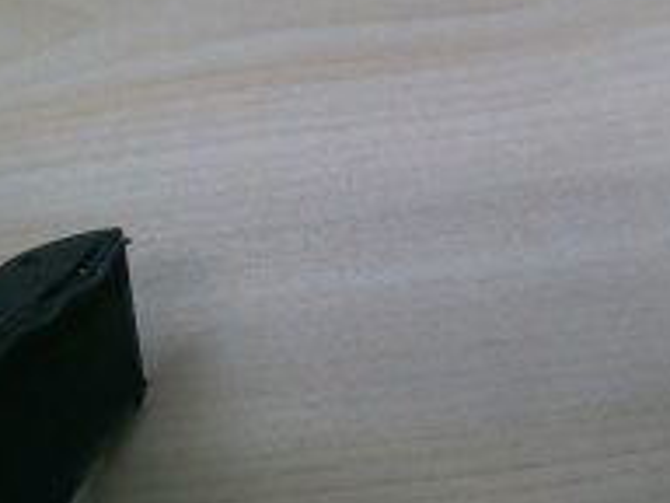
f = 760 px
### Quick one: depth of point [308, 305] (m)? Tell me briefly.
Looks like 0.107 m.

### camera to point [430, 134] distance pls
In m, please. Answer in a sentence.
The depth is 0.115 m.

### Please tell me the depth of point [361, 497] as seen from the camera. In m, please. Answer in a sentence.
Point [361, 497] sits about 0.096 m away.

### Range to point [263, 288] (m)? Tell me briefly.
Close to 0.109 m.

